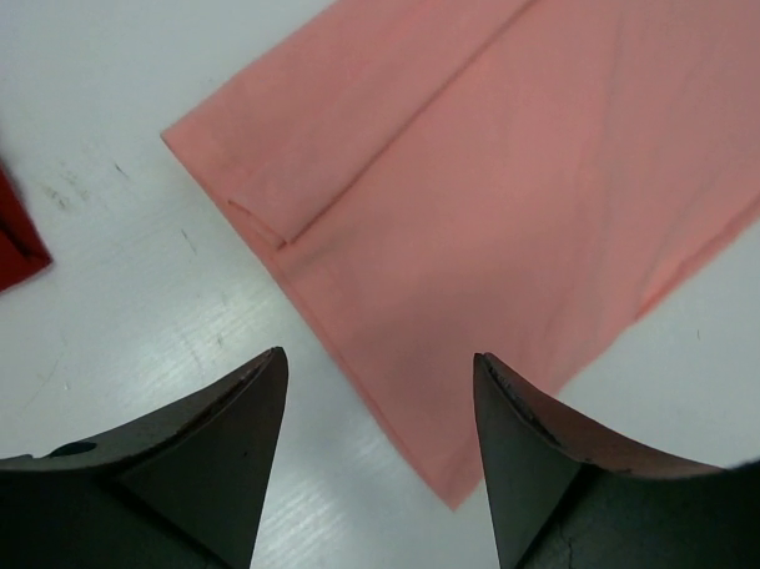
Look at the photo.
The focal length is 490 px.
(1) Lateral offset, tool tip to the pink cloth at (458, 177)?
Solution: Right by 0.045 meters
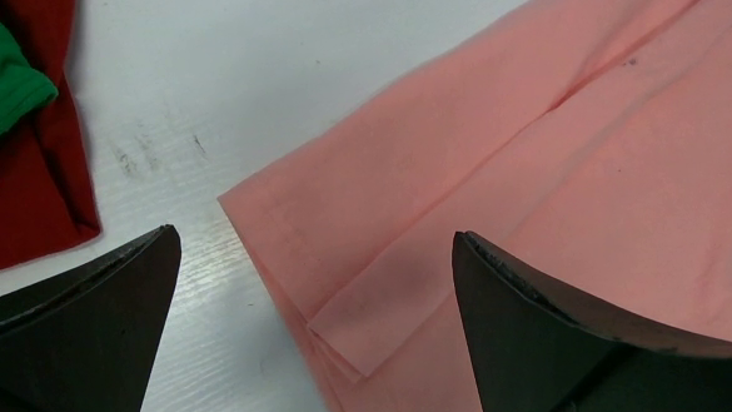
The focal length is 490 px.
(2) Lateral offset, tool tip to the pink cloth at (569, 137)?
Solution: Right by 0.135 meters
